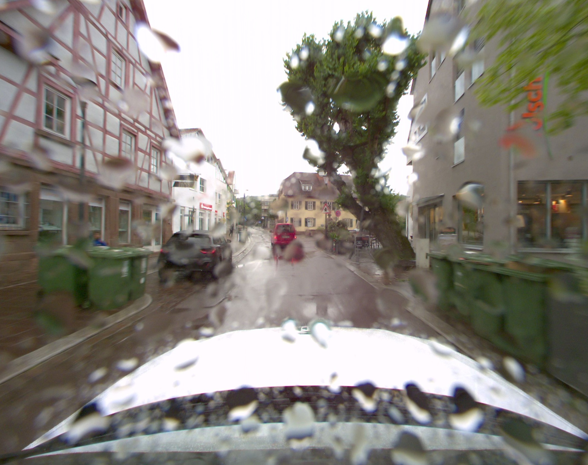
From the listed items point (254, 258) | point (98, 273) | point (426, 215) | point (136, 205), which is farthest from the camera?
point (426, 215)

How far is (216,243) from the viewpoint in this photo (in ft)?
25.3

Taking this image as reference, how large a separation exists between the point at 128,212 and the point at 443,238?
1220 cm

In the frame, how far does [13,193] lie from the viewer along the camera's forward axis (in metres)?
6.69

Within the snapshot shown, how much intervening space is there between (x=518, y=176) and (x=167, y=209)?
15171 mm

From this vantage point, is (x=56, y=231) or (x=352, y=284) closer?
(x=352, y=284)

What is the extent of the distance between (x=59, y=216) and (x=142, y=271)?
4.65m

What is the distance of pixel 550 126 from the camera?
99.0 inches

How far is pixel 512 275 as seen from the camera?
275 centimetres

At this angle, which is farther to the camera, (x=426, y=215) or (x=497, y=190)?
(x=426, y=215)

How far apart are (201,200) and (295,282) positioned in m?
24.5

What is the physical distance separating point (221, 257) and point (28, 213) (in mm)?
4931

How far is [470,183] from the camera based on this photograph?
1041 centimetres

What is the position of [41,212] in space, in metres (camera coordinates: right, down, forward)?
(-6.85, -0.53, 7.30)

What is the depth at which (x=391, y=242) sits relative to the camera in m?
11.0

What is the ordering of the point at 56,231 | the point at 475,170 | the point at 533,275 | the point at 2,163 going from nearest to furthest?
the point at 533,275
the point at 2,163
the point at 56,231
the point at 475,170

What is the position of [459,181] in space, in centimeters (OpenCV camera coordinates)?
(757, -229, 1142)

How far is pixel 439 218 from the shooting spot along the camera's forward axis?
1496 cm

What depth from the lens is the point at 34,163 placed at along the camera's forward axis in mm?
6895

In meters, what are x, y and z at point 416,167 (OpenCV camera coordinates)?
(8.55, -4.46, 17.45)

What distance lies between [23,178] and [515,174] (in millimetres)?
14383

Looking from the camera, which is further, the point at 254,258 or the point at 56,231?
the point at 254,258

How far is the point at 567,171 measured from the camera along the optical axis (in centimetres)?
813
